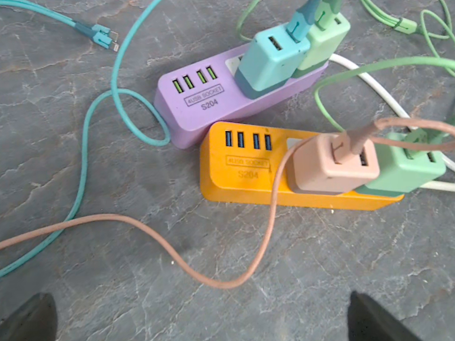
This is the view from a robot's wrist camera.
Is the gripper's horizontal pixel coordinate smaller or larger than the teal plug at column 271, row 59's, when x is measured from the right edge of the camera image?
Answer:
Larger
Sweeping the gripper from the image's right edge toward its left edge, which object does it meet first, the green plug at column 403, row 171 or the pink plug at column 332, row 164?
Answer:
The green plug
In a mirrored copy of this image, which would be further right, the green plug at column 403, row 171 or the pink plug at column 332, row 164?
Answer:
The pink plug
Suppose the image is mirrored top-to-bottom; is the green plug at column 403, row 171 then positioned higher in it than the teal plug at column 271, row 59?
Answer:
Yes
